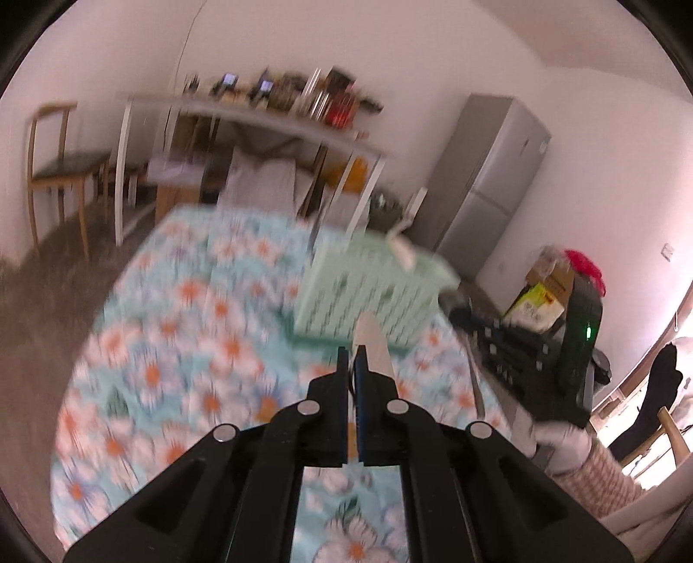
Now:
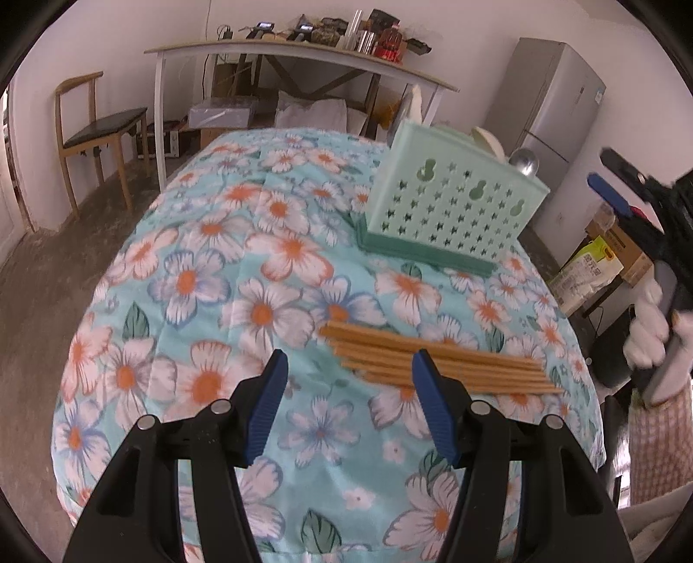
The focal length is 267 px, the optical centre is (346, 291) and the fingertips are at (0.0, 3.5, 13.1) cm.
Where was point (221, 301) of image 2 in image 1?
[181, 392]
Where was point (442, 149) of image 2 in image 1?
[355, 263]
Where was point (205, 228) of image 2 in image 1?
[164, 327]
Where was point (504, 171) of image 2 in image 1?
[412, 274]
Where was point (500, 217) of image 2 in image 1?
[411, 309]
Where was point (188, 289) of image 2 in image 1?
[155, 381]
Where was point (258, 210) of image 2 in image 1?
[205, 311]
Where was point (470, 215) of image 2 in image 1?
[382, 310]
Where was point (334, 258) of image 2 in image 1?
[265, 356]
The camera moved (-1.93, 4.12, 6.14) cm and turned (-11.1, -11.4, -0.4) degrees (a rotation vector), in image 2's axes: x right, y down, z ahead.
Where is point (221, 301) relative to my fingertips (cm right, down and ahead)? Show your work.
Match in image 1: (181, 392)
Lens distortion: too large to triangulate
Depth by eye ≈ 17.2 cm
Right of the camera ≈ -8.7 cm
Down from the camera ≈ 0.7 cm
Offset = (right, down, depth) - fingertips = (-8.7, 0.7, 17.2) - (0.0, 3.5, 13.1) = (-8.7, -2.8, 4.1) cm
Is that point where the fingertips would close? no
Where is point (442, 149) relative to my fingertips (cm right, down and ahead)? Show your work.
Match in image 1: (355, 263)
Lens distortion: too large to triangulate
Depth by eye ≈ 18.7 cm
Right of the camera ≈ 7.9 cm
Down from the camera ≈ -11.7 cm
Offset = (right, down, depth) - fingertips = (7.9, -11.7, 18.7) - (0.0, 3.5, 13.1) = (7.9, -15.2, 5.6) cm
Is that point where the fingertips would close? no
